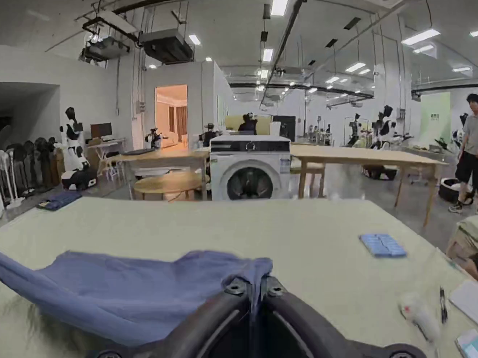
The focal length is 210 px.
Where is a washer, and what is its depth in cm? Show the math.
Position in the image: (249, 166)
Edge pixels: (210, 167), (289, 167)
Apparent size = 289 - 210 = 79 px
Physical size ≈ 58.7 cm
Distance = focal length × physical size / apparent size = 210 × 58.7 / 79 = 156.0 cm
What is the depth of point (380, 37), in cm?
454.3
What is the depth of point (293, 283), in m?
0.461
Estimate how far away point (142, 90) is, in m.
5.444
